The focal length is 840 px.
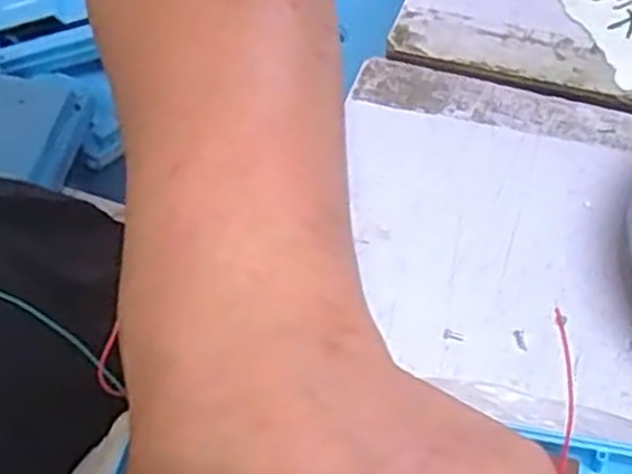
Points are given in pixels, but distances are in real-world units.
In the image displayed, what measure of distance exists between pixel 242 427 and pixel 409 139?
0.203 metres

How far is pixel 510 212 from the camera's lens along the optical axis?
320 mm

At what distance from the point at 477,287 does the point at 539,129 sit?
8.3 centimetres

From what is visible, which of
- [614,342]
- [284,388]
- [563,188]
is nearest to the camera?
[284,388]

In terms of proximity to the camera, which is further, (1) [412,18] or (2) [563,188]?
(1) [412,18]

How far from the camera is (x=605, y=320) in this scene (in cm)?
28.9

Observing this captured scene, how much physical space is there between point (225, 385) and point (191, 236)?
0.137 feet

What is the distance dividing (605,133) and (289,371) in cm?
21.3

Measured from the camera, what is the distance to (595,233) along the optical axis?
0.306 m

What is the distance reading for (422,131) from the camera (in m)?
0.352

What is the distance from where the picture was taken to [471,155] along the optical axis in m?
0.341

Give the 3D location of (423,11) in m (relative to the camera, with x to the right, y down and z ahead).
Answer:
(0.049, -0.103, 0.381)

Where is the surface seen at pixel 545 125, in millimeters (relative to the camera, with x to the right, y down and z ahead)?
(97, -47, 345)

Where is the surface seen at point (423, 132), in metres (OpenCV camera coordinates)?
(0.045, -0.044, 0.352)

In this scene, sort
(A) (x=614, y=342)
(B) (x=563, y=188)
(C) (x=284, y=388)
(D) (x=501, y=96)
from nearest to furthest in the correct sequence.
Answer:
(C) (x=284, y=388) → (A) (x=614, y=342) → (B) (x=563, y=188) → (D) (x=501, y=96)

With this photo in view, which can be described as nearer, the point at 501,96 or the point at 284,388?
the point at 284,388

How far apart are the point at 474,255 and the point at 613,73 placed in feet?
0.353

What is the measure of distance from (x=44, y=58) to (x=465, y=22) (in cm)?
45.6

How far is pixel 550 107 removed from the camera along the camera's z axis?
35.0 centimetres

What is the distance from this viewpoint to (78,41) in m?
0.723

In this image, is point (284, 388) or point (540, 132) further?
point (540, 132)

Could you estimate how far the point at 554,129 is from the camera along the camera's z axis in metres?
0.344

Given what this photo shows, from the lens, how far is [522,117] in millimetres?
349
